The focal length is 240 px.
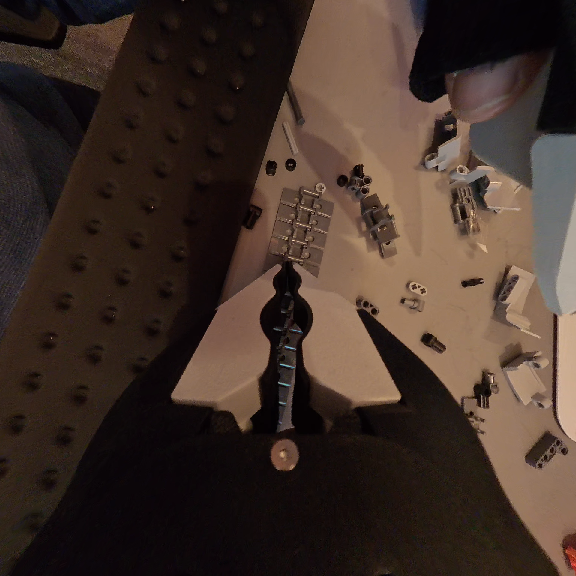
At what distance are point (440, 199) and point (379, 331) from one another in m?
0.164

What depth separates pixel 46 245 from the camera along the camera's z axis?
0.129 meters

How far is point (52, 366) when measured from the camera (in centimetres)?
12.6

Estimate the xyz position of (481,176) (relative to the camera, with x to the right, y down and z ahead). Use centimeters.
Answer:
(14.6, -8.3, 18.2)

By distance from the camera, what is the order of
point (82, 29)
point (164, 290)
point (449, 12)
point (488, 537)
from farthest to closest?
point (82, 29)
point (164, 290)
point (449, 12)
point (488, 537)

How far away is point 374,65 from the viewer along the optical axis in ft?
0.620

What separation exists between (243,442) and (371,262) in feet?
0.514

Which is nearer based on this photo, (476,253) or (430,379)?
(430,379)

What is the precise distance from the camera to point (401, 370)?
0.235ft

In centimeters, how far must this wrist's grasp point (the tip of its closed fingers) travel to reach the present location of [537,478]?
26.1

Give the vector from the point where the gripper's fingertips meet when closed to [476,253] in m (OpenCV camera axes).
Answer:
(0.152, -0.013, 0.042)

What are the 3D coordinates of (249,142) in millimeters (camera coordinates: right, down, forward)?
(-24, -91, 151)

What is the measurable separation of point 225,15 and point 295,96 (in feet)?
0.196

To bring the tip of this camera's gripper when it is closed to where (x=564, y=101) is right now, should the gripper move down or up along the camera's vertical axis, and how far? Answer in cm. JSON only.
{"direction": "up", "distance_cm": 2.2}

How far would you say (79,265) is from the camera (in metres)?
0.131

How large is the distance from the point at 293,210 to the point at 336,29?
147mm

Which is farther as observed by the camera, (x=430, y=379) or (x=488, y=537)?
(x=430, y=379)

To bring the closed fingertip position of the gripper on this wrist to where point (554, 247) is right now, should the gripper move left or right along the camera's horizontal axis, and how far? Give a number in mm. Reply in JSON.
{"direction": "right", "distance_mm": 74}

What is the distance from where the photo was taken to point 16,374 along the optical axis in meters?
0.123

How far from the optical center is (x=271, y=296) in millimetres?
102

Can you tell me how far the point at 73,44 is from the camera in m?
0.874

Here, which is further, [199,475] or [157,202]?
[157,202]

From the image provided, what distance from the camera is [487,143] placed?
0.279 feet

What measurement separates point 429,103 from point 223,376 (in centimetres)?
25.2

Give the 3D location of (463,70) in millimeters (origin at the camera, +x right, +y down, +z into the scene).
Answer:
(47, -59, 65)

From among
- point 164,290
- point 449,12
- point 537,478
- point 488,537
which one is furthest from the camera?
point 537,478

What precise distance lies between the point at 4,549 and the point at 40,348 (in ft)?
0.321
